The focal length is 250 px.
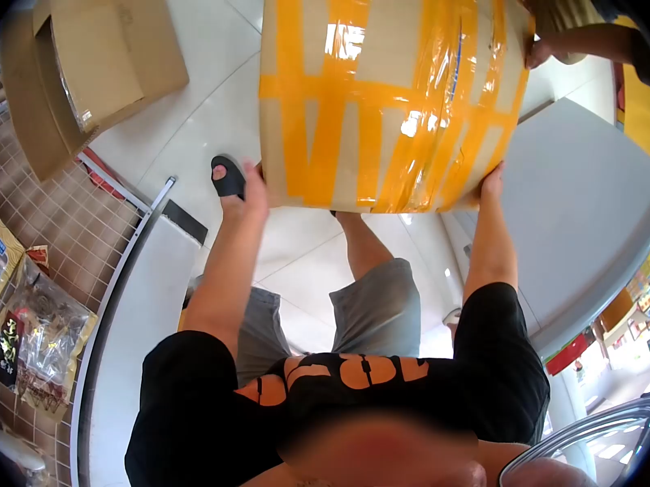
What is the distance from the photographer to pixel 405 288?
599mm

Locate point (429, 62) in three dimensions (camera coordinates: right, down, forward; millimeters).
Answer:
(186, -314, 326)

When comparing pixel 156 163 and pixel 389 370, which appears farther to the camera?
pixel 156 163

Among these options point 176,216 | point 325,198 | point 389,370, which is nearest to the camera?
point 389,370

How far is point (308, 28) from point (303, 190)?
33.7cm

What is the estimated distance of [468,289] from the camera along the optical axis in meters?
0.374

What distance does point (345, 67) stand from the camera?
344mm

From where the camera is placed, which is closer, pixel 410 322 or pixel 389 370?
pixel 389 370

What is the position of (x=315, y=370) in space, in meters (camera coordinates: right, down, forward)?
(-0.011, 0.154, 0.276)

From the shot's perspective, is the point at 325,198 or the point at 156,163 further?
the point at 156,163

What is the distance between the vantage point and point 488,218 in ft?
1.456

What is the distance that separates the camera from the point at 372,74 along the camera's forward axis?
35.3 centimetres

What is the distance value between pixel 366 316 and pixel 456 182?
0.400 metres

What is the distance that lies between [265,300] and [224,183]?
0.445m

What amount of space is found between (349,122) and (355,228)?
0.469 m

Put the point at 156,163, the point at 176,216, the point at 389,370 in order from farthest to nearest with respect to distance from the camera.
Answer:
the point at 176,216, the point at 156,163, the point at 389,370

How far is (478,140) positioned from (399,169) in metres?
0.216

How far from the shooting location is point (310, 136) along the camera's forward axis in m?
0.440

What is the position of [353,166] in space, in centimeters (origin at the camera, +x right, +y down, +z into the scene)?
(5.7, -15.6, 48.9)

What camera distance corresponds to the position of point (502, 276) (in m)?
0.339

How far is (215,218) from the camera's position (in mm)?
1001

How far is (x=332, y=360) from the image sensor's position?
320mm

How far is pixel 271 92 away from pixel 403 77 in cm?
23.5
